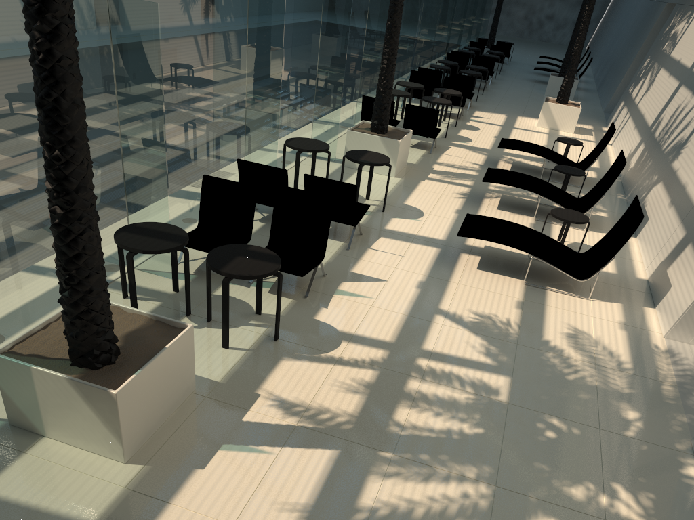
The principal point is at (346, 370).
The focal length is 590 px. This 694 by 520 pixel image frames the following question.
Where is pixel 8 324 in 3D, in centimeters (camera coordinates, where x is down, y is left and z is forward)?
(-39, 294, 513)

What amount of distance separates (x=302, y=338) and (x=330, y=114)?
645cm

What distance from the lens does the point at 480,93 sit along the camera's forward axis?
1963cm

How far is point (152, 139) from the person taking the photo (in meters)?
5.77

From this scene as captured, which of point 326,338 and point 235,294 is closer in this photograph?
point 326,338

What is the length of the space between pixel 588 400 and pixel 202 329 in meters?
3.80

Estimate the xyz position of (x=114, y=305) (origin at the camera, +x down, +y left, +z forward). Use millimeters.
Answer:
(-522, 1887, 4804)

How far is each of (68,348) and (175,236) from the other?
1841 mm

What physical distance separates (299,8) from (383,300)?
5338 mm

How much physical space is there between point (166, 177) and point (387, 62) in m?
5.93

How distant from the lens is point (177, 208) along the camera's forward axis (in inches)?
285

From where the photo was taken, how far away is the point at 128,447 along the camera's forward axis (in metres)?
4.23

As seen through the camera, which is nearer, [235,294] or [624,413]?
[624,413]

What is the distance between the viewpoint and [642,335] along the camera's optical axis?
22.5ft

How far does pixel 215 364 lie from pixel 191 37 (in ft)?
12.7

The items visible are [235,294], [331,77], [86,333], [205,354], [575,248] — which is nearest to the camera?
[86,333]

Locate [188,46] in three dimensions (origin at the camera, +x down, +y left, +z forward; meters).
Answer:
(-3.59, 1.75, 6.55)

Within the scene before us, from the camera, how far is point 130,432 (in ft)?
13.8

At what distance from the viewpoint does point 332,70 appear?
10.3 meters

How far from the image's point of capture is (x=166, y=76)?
6.31 meters

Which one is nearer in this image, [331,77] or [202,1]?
[202,1]

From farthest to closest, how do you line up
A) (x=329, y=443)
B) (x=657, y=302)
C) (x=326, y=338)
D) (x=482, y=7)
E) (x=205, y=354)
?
(x=482, y=7) → (x=657, y=302) → (x=326, y=338) → (x=205, y=354) → (x=329, y=443)

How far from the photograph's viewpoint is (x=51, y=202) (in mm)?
3485
